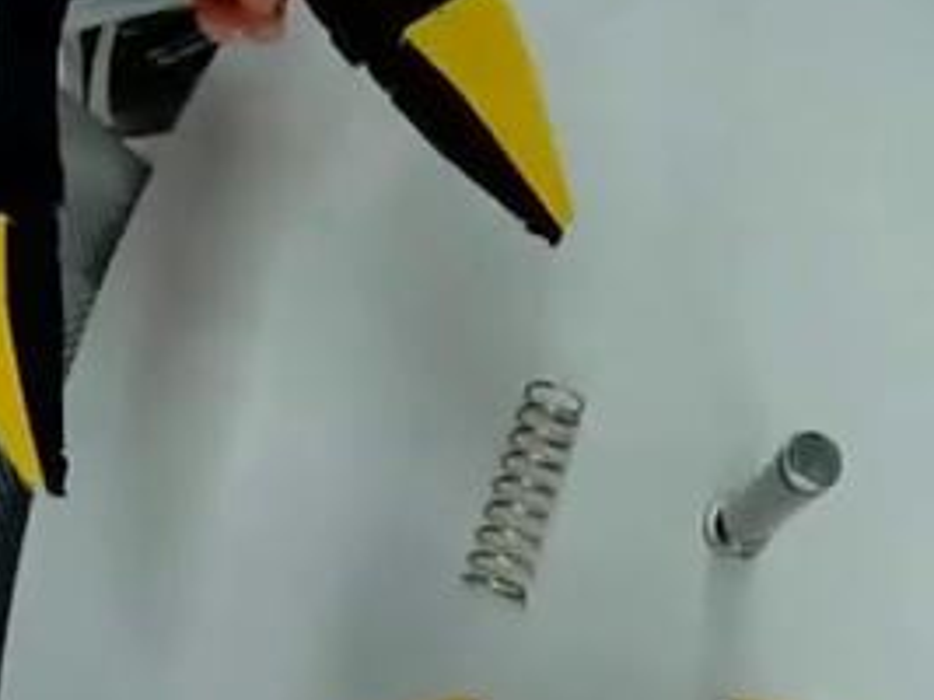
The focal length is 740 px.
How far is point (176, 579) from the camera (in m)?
0.168
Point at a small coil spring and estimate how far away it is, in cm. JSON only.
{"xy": [536, 453], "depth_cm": 18.3}
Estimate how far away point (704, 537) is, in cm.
17.9
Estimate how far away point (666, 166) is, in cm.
22.4
